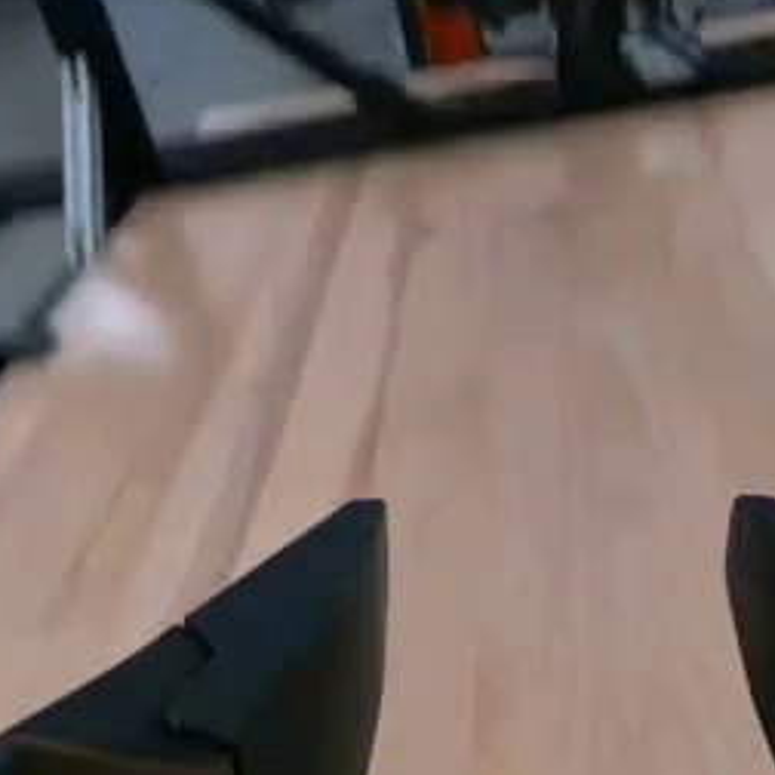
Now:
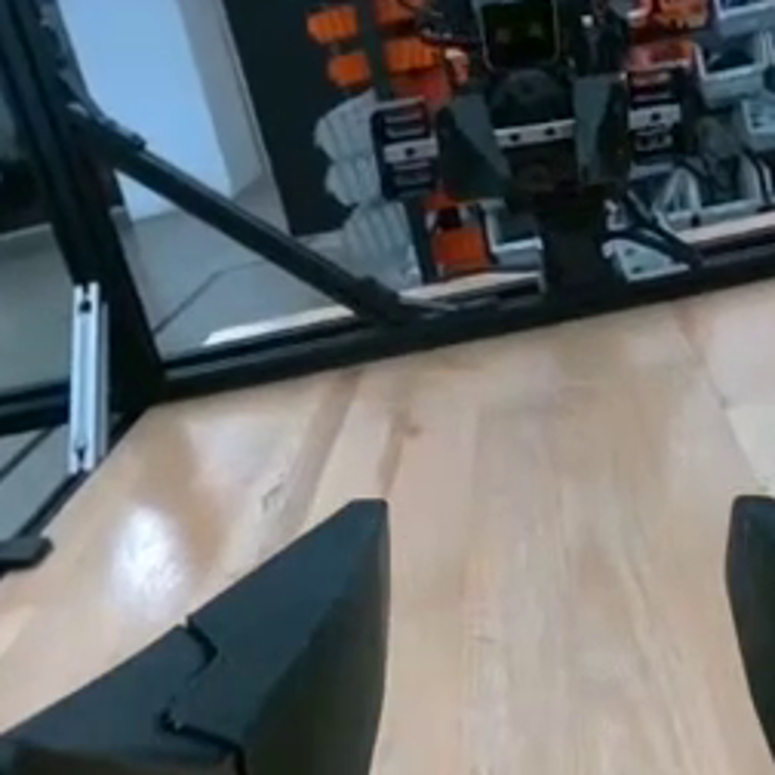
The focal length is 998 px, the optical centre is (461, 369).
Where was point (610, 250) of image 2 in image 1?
[625, 49]
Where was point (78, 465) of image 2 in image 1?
[76, 252]
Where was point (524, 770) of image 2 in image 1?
[546, 580]
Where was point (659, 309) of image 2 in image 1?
[676, 111]
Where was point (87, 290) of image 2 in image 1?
[74, 64]
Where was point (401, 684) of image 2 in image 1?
[422, 493]
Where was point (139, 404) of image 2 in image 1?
[134, 187]
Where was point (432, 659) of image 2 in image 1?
[451, 470]
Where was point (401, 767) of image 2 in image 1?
[425, 573]
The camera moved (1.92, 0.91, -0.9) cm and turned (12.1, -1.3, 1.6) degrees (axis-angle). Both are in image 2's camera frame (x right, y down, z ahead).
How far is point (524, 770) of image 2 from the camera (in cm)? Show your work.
Match in image 1: (546, 580)
Lens distortion: small
Corrected for the turn = (546, 580) rotated by (-12.1, 1.3, -1.6) degrees = (585, 812)
Disparity in x = 585 − 524 = 61 px
Pixels from centre = 585 − 461 = 124 px
Depth = (focal length × move right − pixels from centre × move ahead) ÷ disparity = (998 × 1.92 − 124 × (-0.9)) ÷ 61 = (1916.16 − (-111.6)) ÷ 61 = 2027.76 ÷ 61 = 33.2 cm
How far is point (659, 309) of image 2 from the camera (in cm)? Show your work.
Match in image 1: (676, 111)
Lens distortion: small
Corrected for the turn = (676, 111) rotated by (-12.1, 1.3, -1.6) degrees = (688, 321)
Disparity in x = 688 − 659 = 29 px
Pixels from centre = 688 − 461 = 227 px
Depth = (focal length × move right − pixels from centre × move ahead) ÷ disparity = (998 × 1.92 − 227 × (-0.9)) ÷ 29 = (1916.16 − (-204.3)) ÷ 29 = 2120.46 ÷ 29 = 73.1 cm
